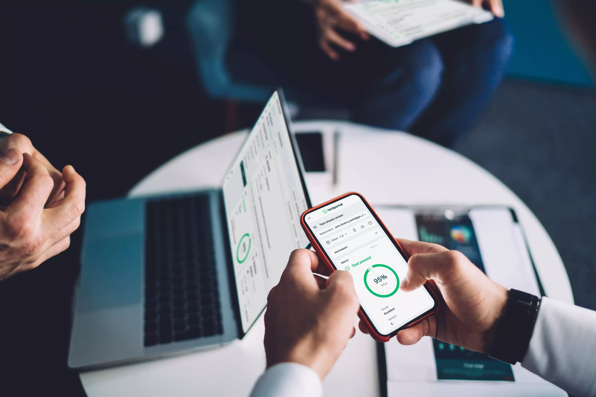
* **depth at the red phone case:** 47 cm
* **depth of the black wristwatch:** 48 cm
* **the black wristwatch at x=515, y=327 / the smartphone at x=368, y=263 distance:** 16 cm
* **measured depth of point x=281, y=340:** 41 cm
